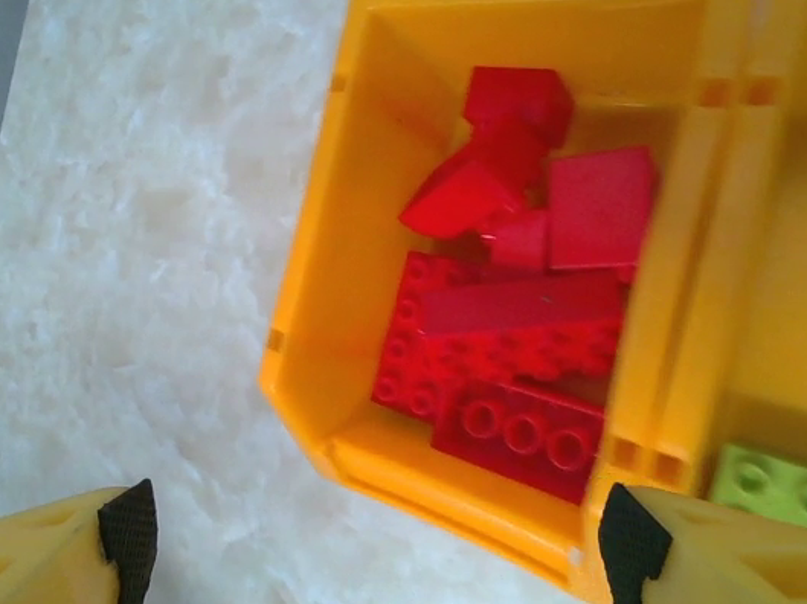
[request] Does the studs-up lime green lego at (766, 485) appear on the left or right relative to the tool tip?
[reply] right
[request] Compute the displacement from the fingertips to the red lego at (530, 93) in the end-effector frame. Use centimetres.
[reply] 5.6 cm right, 4.3 cm up and 15.1 cm forward
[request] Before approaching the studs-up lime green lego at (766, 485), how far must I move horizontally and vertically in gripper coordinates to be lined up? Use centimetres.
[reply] 11.3 cm right and 5.3 cm down
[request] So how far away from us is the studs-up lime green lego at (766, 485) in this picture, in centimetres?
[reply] 17.1 cm
